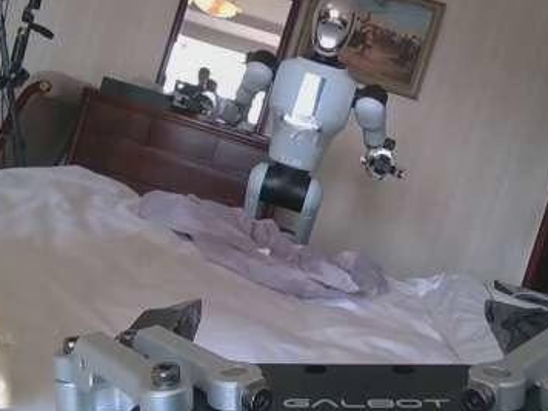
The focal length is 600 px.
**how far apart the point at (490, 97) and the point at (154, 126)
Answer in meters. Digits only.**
1.99

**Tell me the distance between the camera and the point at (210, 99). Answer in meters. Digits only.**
2.04

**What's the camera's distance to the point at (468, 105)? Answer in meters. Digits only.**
3.58

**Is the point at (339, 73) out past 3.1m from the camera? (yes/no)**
No.

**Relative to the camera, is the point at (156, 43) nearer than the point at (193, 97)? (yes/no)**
No.

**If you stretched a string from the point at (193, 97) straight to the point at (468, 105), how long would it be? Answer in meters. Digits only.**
2.19

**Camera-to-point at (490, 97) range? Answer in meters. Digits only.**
3.57

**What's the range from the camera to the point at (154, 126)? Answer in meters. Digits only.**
3.26

